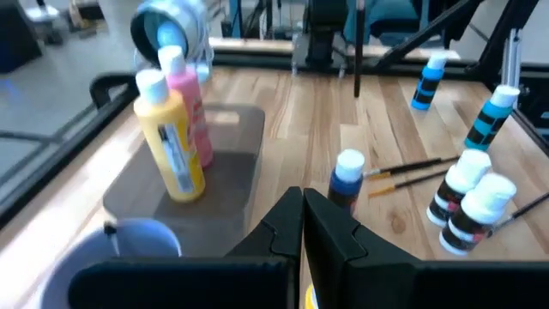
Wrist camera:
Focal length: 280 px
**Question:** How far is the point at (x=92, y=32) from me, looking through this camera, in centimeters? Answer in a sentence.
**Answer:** From the lens, the point at (x=92, y=32) is about 371.4cm away.

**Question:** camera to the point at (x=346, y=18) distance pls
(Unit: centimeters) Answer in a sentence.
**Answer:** From the viewpoint of this photo, the point at (x=346, y=18) is 56.8cm away.

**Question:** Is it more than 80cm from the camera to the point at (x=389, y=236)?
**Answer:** no

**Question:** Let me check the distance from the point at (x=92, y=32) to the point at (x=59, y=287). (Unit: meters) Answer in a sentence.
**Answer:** Measured in 3D, the distance from the point at (x=92, y=32) to the point at (x=59, y=287) is 4.616m.

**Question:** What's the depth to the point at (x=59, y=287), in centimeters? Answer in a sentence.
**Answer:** The point at (x=59, y=287) has a depth from the camera of 16.1cm.

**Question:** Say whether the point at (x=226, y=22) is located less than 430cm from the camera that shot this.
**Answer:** yes

